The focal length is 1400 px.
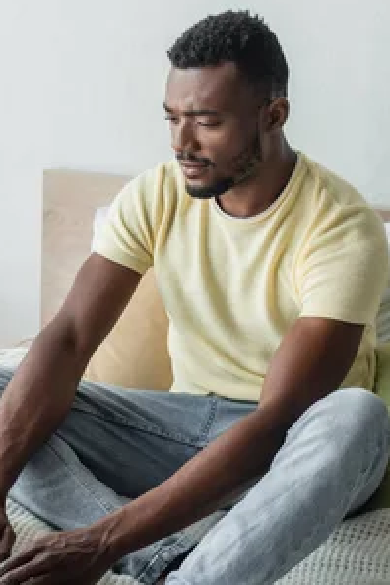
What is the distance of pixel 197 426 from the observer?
2.02 metres

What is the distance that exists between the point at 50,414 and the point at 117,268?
0.25 metres

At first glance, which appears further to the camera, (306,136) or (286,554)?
(306,136)

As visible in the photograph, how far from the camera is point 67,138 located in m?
2.52

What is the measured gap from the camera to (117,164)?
2.51 m

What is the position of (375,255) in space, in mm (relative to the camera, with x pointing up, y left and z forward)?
(51, -243, 1899)

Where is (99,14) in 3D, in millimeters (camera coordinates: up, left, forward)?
(489, 168, 2442)

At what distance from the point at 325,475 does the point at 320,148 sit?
890 mm

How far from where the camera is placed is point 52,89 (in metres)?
2.50

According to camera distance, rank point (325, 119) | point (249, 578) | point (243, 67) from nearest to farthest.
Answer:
1. point (249, 578)
2. point (243, 67)
3. point (325, 119)

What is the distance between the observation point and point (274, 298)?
1977mm

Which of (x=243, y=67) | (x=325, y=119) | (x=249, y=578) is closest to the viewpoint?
(x=249, y=578)

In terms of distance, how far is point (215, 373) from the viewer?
2.05 m

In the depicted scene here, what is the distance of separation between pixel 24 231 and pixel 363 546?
1.08 m

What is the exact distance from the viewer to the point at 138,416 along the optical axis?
2.03m

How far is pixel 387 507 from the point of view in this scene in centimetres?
185

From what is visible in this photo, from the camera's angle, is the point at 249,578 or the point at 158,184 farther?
the point at 158,184

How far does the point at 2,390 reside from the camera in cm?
201

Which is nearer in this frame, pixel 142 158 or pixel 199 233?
pixel 199 233

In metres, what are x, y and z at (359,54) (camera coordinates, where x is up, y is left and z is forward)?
(0.40, -0.27, 2.33)

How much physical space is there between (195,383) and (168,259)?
189 mm

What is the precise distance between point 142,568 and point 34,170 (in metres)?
0.99

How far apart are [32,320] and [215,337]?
68 centimetres
